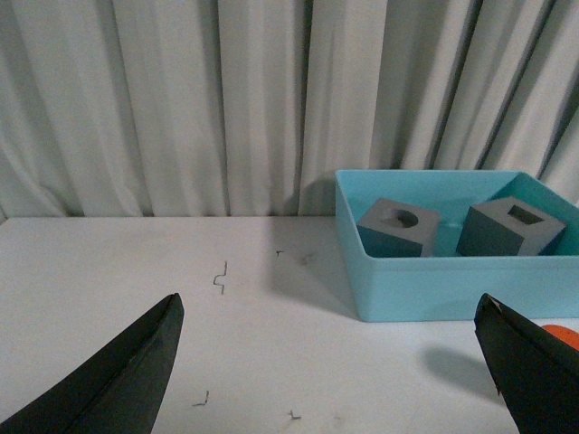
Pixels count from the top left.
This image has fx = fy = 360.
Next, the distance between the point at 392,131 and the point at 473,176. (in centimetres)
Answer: 15.4 centimetres.
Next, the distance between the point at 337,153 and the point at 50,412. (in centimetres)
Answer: 54.2 centimetres.
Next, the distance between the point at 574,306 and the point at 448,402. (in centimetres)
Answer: 22.4 centimetres.
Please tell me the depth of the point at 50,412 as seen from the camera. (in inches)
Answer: 2.4 inches.
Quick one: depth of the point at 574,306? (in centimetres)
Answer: 43.9 centimetres.
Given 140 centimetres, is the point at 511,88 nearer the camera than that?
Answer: Yes.
